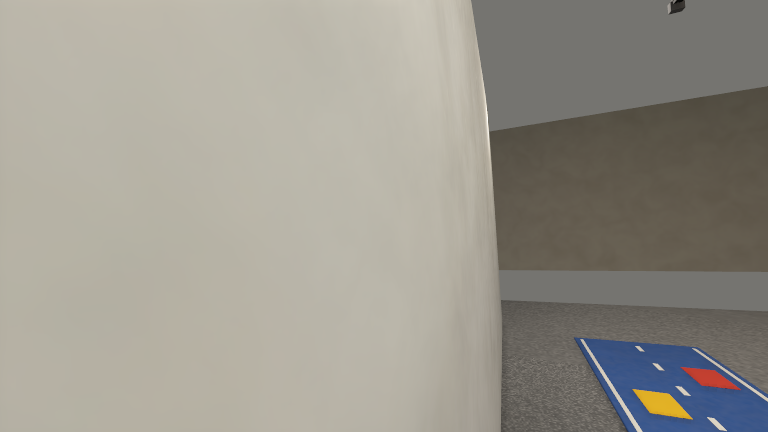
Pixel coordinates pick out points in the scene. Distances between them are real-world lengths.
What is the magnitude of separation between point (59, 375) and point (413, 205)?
0.895ft

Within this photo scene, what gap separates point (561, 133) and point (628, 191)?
1604 millimetres

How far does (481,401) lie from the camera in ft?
2.612

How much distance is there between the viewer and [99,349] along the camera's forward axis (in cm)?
6.7

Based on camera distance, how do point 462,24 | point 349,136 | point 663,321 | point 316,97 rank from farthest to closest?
point 663,321 > point 462,24 > point 349,136 > point 316,97

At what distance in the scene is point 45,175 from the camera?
61 millimetres

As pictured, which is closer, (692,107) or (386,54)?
(386,54)

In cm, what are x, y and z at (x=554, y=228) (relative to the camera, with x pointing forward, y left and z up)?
(587.4, -342.5, -25.1)

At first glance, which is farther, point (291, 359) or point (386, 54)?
point (386, 54)

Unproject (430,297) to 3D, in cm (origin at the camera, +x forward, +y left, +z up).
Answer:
(35.4, -5.6, -9.9)

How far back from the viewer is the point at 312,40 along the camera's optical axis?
0.156m

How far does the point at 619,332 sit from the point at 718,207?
4.295 metres

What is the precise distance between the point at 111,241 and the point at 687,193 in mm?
7369

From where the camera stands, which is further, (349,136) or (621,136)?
(621,136)

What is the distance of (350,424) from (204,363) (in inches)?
4.40

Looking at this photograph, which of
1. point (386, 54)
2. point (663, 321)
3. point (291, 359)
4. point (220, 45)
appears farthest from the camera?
point (663, 321)

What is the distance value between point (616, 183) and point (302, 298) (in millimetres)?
6962

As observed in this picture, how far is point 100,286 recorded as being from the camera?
6.8cm

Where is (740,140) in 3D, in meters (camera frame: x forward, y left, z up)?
(4.853, -5.917, 1.253)

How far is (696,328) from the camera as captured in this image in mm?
2725

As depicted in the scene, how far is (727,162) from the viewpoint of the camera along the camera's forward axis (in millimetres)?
4912

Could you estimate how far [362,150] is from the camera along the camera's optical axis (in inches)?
8.03

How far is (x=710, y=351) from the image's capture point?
2.285m
